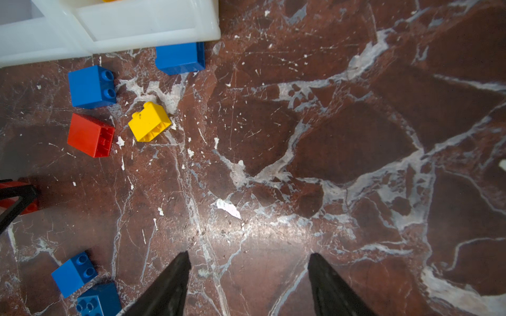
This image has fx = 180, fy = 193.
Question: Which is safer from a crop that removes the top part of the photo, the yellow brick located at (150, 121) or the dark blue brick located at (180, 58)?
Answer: the yellow brick

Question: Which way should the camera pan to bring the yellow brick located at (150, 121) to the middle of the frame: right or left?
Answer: left

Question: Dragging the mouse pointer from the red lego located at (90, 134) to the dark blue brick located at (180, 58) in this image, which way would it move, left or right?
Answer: right

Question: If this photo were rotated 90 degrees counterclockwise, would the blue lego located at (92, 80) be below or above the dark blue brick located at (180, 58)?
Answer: below

